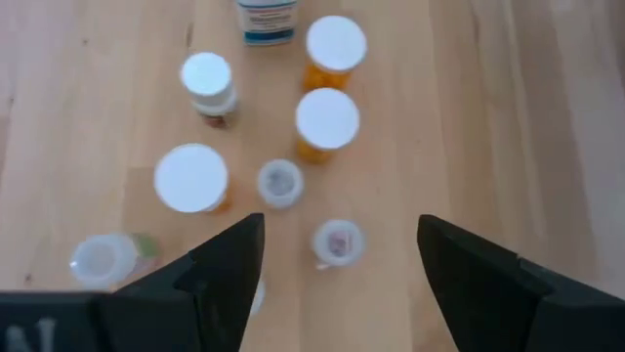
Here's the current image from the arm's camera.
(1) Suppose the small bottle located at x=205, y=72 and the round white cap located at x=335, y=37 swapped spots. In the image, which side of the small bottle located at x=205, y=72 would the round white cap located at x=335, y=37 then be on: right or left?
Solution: left
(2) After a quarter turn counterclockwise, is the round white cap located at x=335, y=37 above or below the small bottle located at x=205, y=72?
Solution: above
